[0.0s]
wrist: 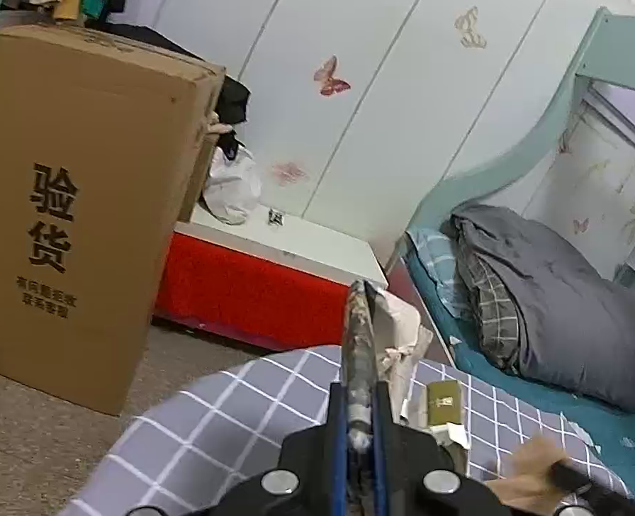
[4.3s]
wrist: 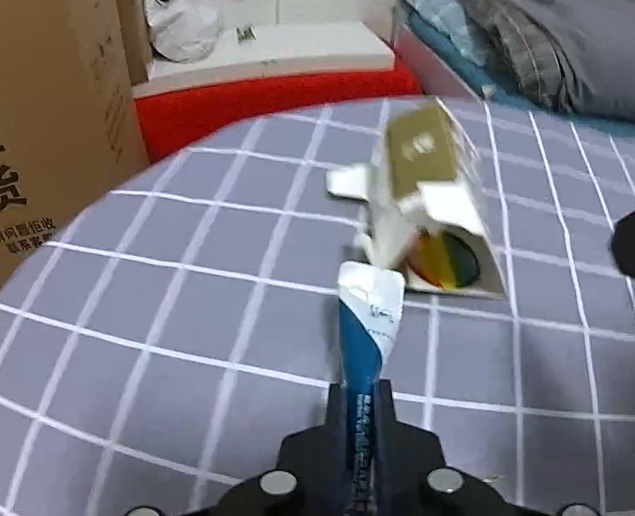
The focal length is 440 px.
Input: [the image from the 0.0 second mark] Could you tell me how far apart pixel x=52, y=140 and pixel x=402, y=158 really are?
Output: It comes to 1.16 m.
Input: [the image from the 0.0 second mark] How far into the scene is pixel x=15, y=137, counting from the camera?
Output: Its depth is about 0.66 m.
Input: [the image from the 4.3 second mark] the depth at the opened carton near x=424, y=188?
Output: 0.15 m or so.
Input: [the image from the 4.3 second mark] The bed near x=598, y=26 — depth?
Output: Somewhere near 0.74 m.
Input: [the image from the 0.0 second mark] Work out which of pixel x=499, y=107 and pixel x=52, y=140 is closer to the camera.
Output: I'd say pixel x=52, y=140.
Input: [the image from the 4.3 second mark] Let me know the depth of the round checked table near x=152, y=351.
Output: 0.15 m, roughly.
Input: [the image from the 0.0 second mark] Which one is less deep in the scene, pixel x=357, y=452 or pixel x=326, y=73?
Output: Pixel x=357, y=452 is in front.
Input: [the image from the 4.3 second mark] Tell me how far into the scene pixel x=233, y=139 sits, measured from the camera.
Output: The camera is 0.23 m from pixel x=233, y=139.
